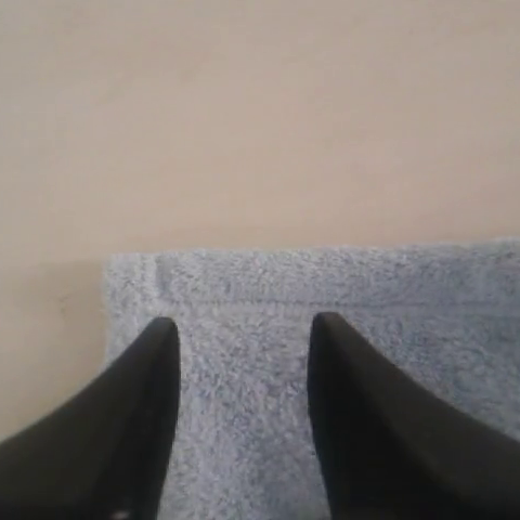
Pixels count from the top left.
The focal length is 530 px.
**Check the distance from my fingertips to the towel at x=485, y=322.
[A] 78 mm
[B] 43 mm**
A

